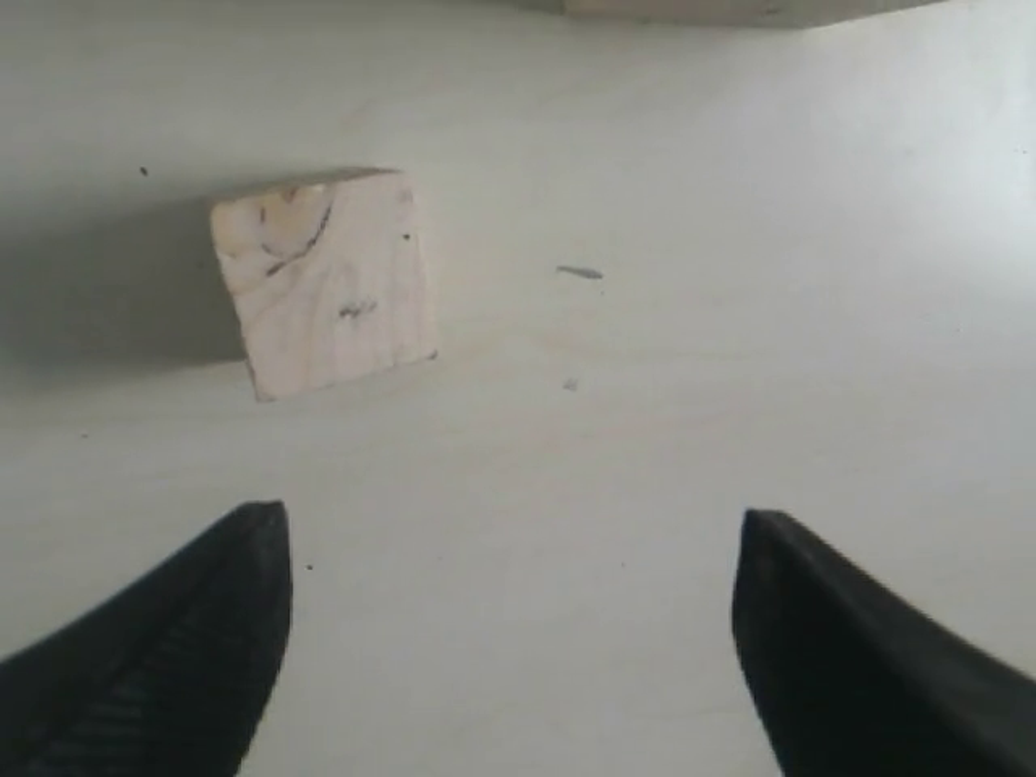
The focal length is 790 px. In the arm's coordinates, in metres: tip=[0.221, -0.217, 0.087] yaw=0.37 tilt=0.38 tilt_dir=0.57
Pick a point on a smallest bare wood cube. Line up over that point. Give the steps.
Smallest bare wood cube: pixel (321, 266)
Where the gripper would land: (384, 375)
Error right in the image ≈ -0.019 m
Error up in the image ≈ 0.036 m
Image right, in the arm's axes = (cos(yaw), sin(yaw)) = (cos(0.37), sin(0.37)) = (0.932, 0.362)
Image up, in the arm's axes = (-sin(yaw), cos(yaw)) = (-0.362, 0.932)
Move = error right · image right + error up · image up = -0.019 · (0.932, 0.362) + 0.036 · (-0.362, 0.932) = (-0.031, 0.027) m
Target = tip + move = (0.221, -0.217) + (-0.031, 0.027) = (0.190, -0.190) m
Length of the move = √((-0.031)² + 0.027²) = 0.041 m
Lined up to begin with (within 0.02 m)? 0.041 ≥ 0.02, so no
